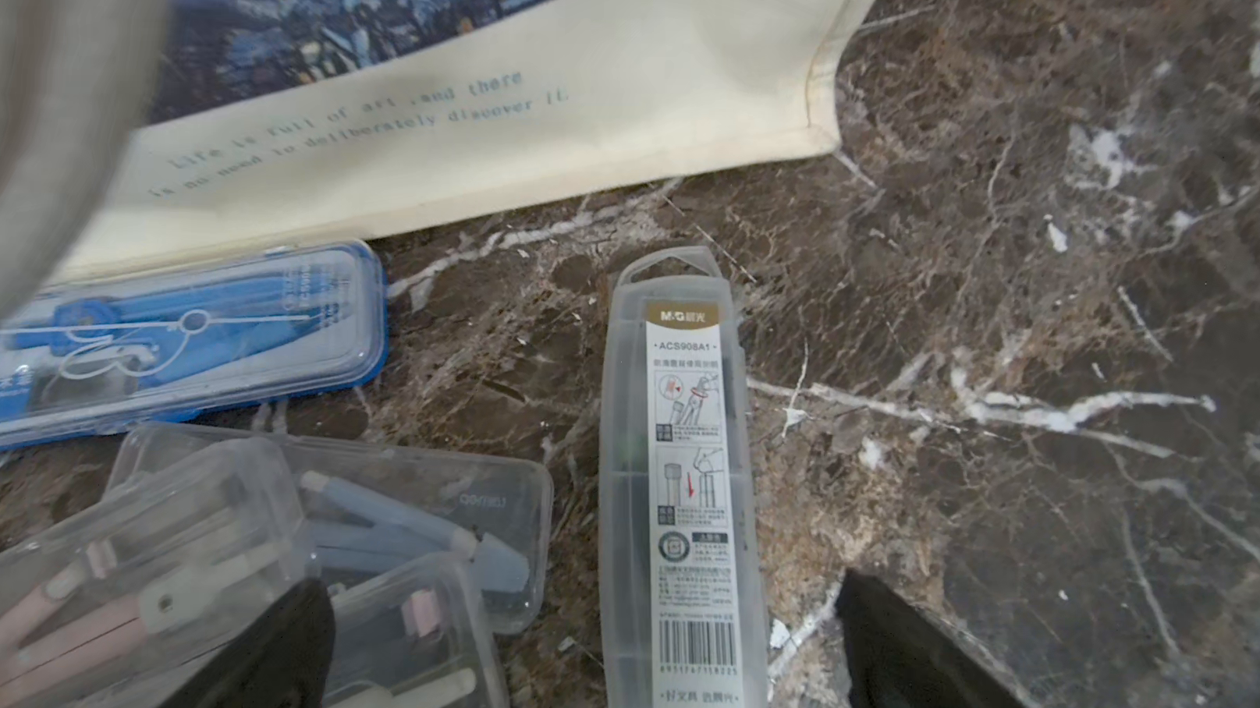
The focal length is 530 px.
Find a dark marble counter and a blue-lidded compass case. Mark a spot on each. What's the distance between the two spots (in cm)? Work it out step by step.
Dark marble counter: at (1056, 330), depth ≈ 18.6 cm
Blue-lidded compass case: at (149, 347), depth ≈ 17.9 cm
Difference in the image plane ≈ 31.7 cm
Depth difference = 18.6 - 17.9 = 0.7 cm
Straight-line distance = √(difference in the image plane² + depth difference²) = √(31.7² + 0.7²) = 31.7 cm
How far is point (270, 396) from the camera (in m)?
0.18
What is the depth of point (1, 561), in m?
0.14
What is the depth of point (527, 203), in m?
0.20
